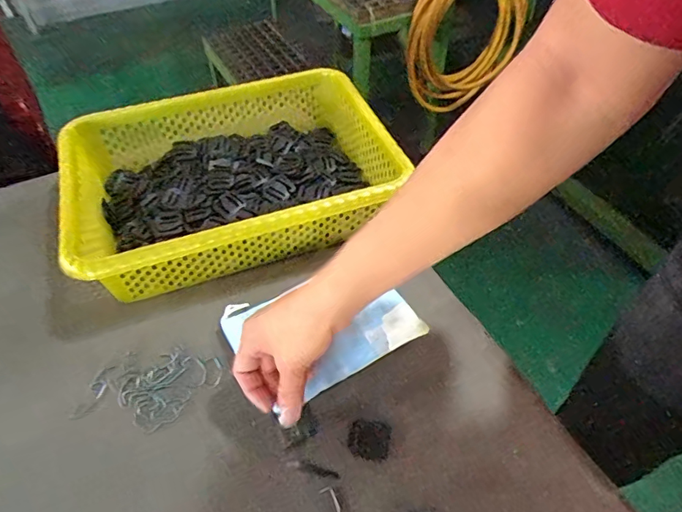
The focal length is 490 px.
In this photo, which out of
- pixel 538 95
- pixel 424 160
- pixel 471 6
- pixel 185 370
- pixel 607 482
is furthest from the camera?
pixel 471 6

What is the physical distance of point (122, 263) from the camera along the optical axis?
43.9 cm

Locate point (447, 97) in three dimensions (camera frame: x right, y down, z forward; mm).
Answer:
(315, -469, 1448)

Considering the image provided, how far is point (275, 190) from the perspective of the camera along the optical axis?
57.3 centimetres

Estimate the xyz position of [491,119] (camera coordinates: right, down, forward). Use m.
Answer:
(0.094, -0.085, 0.306)

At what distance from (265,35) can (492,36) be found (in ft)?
2.57

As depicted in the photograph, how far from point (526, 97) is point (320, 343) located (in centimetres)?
21.1

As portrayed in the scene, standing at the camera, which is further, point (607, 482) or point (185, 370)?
point (185, 370)

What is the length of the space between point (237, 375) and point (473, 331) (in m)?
0.24

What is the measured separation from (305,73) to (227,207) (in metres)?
0.21

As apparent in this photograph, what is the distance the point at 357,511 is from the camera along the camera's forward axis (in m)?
0.38

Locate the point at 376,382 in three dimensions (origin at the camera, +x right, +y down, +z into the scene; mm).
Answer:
(32, 115, 446)

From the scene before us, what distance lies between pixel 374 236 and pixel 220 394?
227mm

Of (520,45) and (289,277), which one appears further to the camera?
(520,45)

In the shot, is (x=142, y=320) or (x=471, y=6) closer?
(x=142, y=320)

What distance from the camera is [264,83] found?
2.066ft

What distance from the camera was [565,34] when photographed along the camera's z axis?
0.28 meters

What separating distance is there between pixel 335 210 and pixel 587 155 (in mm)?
240

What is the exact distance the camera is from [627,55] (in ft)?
0.90

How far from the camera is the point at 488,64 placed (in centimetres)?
141.0

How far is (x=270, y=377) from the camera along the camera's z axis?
39.7 cm

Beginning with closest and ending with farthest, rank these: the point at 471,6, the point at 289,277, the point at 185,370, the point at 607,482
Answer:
the point at 607,482 → the point at 185,370 → the point at 289,277 → the point at 471,6

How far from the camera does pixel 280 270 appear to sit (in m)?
0.55
